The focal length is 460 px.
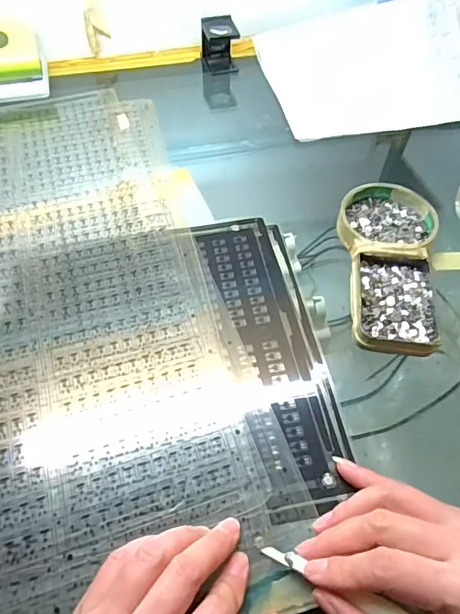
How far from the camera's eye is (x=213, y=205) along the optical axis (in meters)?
0.676

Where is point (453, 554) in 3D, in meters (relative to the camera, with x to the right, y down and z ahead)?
(0.106, 0.118, 0.219)

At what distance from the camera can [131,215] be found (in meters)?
0.430

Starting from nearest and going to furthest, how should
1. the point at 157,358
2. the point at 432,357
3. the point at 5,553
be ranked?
the point at 5,553 → the point at 157,358 → the point at 432,357

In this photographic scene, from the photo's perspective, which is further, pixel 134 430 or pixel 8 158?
pixel 8 158

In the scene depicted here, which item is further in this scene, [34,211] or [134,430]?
[34,211]

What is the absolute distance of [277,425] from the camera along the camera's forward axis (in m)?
0.308

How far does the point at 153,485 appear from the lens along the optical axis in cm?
28.4

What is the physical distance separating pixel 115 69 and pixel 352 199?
402 mm

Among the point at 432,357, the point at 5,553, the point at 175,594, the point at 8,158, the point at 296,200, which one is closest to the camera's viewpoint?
the point at 175,594

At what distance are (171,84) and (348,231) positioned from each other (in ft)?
1.385

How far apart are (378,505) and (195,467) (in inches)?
4.35

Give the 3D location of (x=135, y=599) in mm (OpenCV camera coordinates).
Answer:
(-44, 137, 215)

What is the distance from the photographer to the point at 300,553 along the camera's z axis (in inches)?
10.10

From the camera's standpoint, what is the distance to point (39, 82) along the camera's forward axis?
1.791 feet

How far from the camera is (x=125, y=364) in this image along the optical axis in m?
0.334

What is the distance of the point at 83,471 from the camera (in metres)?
0.288

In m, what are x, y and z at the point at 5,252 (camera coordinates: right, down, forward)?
(-0.194, -0.047, 0.399)

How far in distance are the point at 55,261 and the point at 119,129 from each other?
0.202 meters

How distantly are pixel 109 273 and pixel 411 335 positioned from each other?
24.7 centimetres

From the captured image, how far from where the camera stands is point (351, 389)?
531 mm

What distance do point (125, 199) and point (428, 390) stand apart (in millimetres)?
392

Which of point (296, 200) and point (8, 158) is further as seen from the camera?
point (296, 200)
